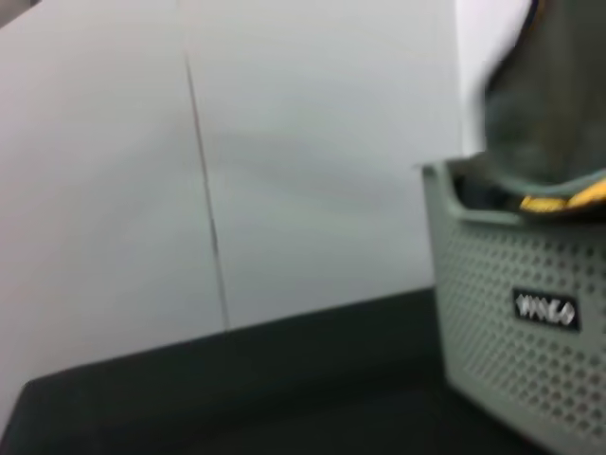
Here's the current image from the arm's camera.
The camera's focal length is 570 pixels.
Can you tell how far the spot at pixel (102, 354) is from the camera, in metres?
Its depth is about 0.735 m.
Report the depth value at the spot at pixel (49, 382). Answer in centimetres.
68.5 cm.
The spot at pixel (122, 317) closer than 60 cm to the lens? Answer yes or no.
no
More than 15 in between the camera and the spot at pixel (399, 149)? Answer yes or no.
yes
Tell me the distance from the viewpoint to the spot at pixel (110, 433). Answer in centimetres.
Roughly 53.7 cm from the viewpoint.
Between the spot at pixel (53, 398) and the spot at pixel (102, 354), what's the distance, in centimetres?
About 10.5 cm, straight-line.
